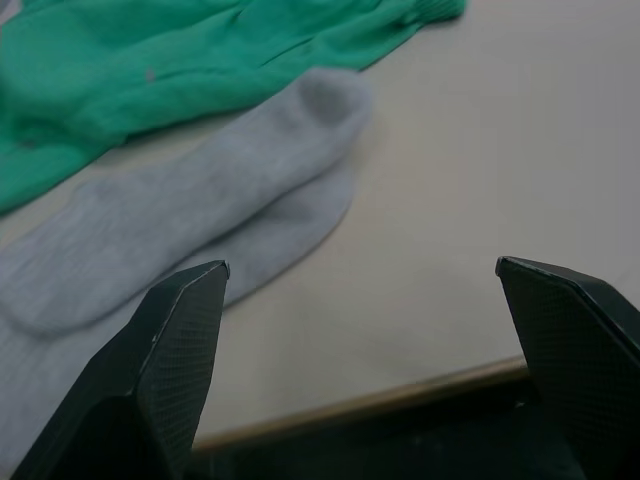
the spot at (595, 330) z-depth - 0.065 meters
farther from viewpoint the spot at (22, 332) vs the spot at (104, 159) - the spot at (104, 159)
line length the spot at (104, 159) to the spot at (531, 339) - 0.239 meters
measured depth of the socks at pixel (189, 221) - 0.171 meters
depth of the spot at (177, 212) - 0.176 meters
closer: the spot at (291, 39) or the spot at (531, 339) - the spot at (531, 339)
